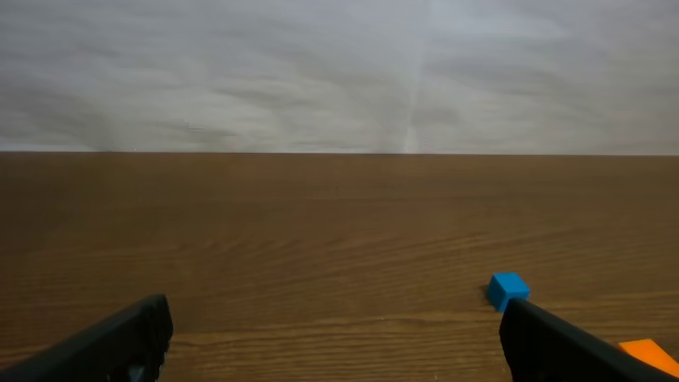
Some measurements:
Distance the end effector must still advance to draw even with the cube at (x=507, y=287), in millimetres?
197 mm.

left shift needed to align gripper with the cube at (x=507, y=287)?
No.

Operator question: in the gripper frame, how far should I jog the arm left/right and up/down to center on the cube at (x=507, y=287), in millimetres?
Right 159 mm, down 158 mm.

